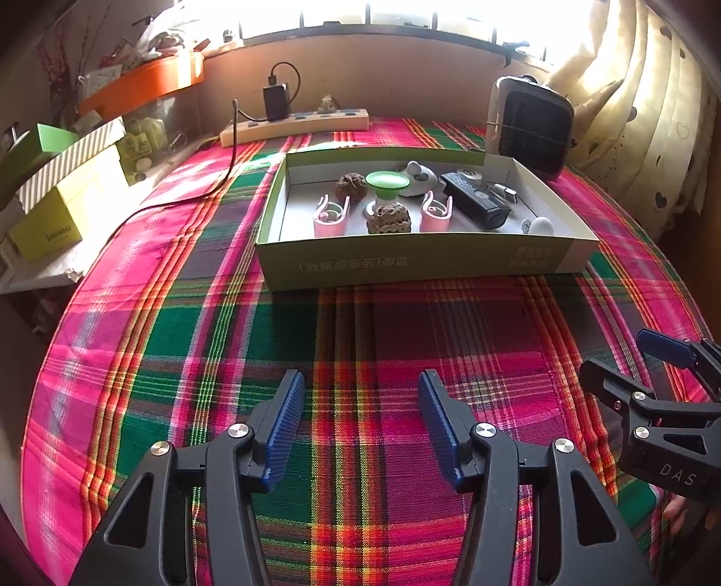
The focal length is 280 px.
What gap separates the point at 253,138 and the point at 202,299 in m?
0.359

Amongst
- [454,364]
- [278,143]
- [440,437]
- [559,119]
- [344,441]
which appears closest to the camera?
[440,437]

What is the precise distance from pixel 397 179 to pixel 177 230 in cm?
20.2

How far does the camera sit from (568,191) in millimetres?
288

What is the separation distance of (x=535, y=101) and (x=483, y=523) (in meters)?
0.385

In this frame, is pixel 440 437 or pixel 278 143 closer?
pixel 440 437

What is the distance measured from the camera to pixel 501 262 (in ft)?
0.517

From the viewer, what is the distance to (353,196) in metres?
0.206

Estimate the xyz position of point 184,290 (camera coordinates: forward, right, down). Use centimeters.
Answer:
(16.5, -12.2, -1.1)

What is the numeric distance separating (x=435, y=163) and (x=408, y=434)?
24.2 centimetres

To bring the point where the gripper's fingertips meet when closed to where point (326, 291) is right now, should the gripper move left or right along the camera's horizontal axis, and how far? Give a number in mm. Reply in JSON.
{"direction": "left", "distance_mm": 20}

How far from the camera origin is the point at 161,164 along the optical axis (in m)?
0.372

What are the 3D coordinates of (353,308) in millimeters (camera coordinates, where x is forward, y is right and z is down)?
(155, -4, 1)

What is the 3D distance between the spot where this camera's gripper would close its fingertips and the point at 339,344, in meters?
0.021

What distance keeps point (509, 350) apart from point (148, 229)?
332 millimetres

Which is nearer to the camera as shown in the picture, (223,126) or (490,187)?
(490,187)

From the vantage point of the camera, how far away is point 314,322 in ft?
0.489

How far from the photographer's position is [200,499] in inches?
3.41

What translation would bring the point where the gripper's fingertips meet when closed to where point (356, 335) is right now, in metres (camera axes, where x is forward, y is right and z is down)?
(0.013, -0.002, -0.020)

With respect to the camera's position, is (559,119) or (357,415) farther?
(559,119)

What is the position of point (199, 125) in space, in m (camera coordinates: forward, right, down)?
(0.456, -0.368, -0.415)

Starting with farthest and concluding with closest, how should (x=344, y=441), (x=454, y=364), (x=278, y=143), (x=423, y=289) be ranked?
1. (x=278, y=143)
2. (x=423, y=289)
3. (x=454, y=364)
4. (x=344, y=441)

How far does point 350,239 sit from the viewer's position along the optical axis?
135mm

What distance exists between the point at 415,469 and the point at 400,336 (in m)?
0.068

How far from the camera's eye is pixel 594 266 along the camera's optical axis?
0.608 feet

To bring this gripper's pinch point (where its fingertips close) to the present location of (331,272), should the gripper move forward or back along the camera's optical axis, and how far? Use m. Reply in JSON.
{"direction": "forward", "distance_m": 0.020}

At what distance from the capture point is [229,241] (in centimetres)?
19.6
